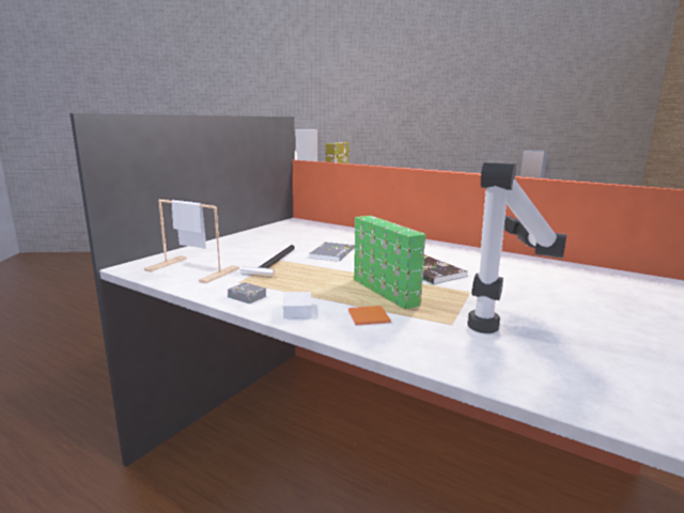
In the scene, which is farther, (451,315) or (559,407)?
(451,315)

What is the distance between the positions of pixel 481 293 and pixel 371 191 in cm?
103.2

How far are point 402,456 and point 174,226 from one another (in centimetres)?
120.4

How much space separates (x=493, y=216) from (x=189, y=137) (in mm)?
1179

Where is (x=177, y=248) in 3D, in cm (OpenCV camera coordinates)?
(-61.9, -3.0, 172.0)

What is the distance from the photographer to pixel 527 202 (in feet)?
3.28

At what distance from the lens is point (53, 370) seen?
232.0 centimetres

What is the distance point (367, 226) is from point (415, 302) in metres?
0.26

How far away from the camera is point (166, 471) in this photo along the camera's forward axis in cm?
167.2

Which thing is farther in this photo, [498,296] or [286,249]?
[286,249]

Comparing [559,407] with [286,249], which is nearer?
[559,407]

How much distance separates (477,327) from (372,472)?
35.32 inches

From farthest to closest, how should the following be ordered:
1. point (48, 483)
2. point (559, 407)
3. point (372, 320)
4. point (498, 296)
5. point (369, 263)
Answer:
1. point (48, 483)
2. point (369, 263)
3. point (372, 320)
4. point (498, 296)
5. point (559, 407)

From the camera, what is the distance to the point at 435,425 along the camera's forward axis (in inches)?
76.63

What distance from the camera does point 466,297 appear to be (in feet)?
4.26

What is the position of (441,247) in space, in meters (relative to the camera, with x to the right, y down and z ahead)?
(0.395, -0.036, 1.802)

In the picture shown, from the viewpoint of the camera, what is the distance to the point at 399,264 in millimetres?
1201

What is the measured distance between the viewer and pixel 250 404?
207.0 cm

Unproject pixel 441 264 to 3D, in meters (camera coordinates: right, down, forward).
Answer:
(0.335, 0.027, 1.528)

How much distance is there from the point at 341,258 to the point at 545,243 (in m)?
0.73

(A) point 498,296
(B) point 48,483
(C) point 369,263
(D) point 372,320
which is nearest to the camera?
(A) point 498,296

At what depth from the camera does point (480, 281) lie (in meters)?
1.06

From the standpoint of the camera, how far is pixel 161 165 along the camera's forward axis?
5.254 feet
